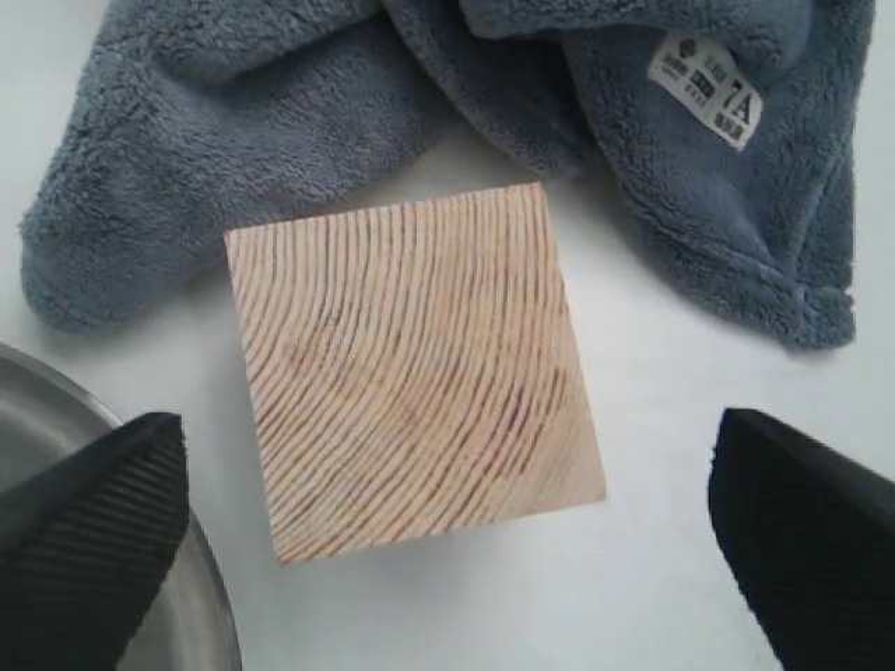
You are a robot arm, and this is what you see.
Prompt: How far is the cube from the end of the gripper fingers?
Response: approx. 4.6 cm

